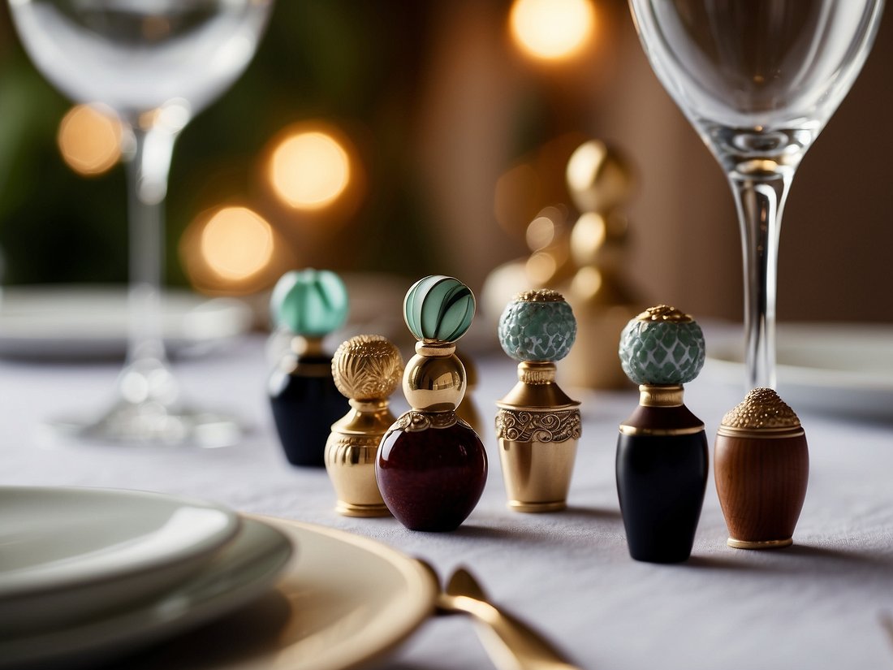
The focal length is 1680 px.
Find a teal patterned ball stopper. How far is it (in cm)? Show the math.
Location: (662, 347)
Edge pixels: (619, 352), (703, 343)
Size in the image = √((703 - 619)² + (352 - 343)²) = 84 px
Real size ≈ 2.7 cm
Depth = focal length × real size / size in the image = 1680 × 2.7 / 84 = 54.0 cm
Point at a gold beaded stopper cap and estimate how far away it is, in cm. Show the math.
Location: (761, 416)
Edge pixels: (722, 420), (795, 413)
Size in the image = √((795 - 722)² + (420 - 413)²) = 73 px
Real size ≈ 2.4 cm
Depth = focal length × real size / size in the image = 1680 × 2.4 / 73 = 55.2 cm
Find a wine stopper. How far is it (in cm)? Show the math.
Location: (661, 438)
Edge pixels: (661, 561), (662, 305)
Size in the image = √((662 - 661)² + (561 - 305)²) = 256 px
Real size ≈ 8.1 cm
Depth = focal length × real size / size in the image = 1680 × 8.1 / 256 = 53.2 cm
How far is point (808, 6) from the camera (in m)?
0.592
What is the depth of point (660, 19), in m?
0.603
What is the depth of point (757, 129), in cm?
62.2
